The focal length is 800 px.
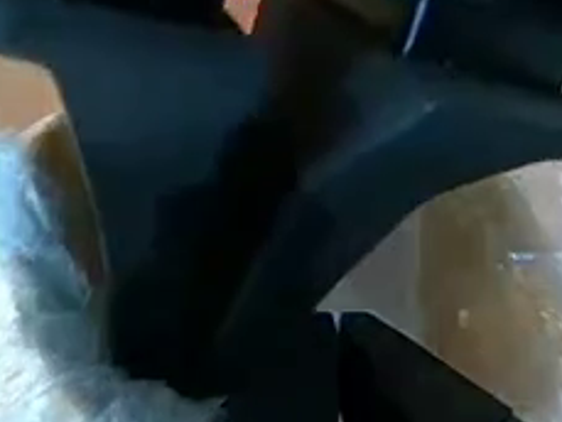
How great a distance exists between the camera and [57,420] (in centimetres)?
12.8

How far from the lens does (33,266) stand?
130 millimetres

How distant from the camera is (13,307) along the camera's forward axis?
0.130 meters

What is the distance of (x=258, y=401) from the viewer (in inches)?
3.03

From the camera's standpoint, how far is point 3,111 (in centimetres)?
23.9
